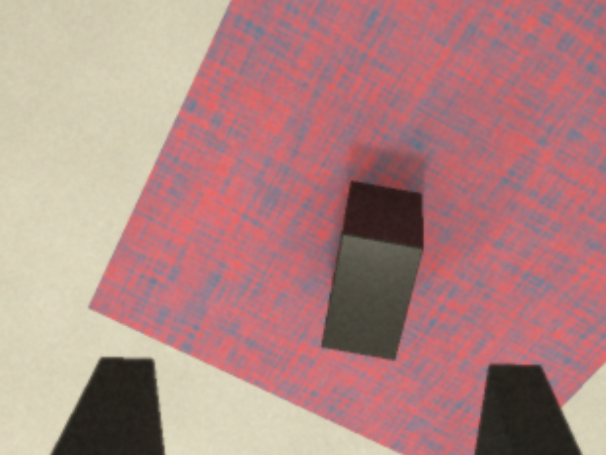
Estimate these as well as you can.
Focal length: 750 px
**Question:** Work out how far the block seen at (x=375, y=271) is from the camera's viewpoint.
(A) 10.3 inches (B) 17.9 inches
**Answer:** (A) 10.3 inches

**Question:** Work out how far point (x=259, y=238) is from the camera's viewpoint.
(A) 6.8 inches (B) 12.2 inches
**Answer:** (B) 12.2 inches

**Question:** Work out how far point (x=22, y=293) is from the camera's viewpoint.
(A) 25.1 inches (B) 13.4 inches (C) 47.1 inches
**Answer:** (B) 13.4 inches

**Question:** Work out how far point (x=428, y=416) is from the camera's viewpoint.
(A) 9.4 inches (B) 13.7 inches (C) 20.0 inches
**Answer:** (B) 13.7 inches

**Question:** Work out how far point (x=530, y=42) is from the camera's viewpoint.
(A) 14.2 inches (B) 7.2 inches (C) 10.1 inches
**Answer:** (C) 10.1 inches

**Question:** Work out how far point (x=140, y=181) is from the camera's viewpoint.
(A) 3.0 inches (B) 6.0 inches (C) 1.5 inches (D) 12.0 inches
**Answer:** (D) 12.0 inches

